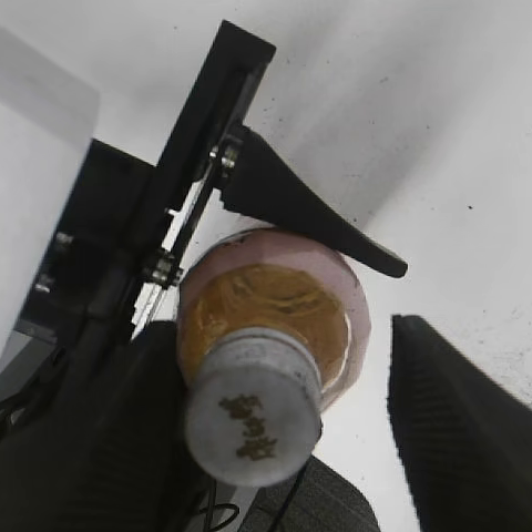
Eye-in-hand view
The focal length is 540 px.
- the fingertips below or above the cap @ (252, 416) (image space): above
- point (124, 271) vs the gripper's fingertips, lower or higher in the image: higher
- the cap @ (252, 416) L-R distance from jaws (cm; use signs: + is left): +0.7
